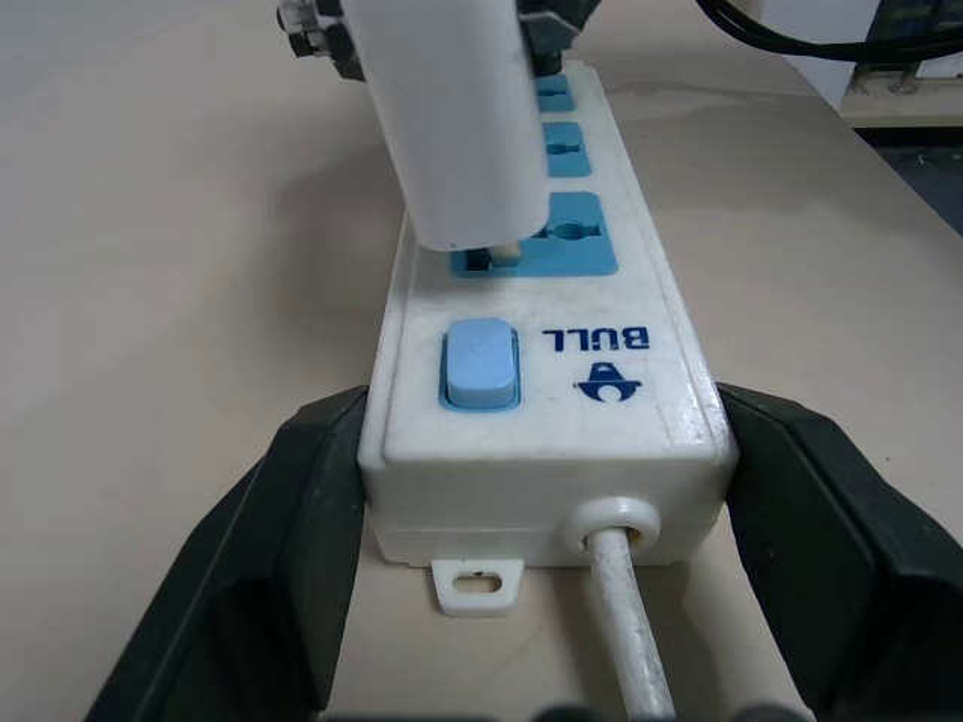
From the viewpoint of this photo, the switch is four inches away.
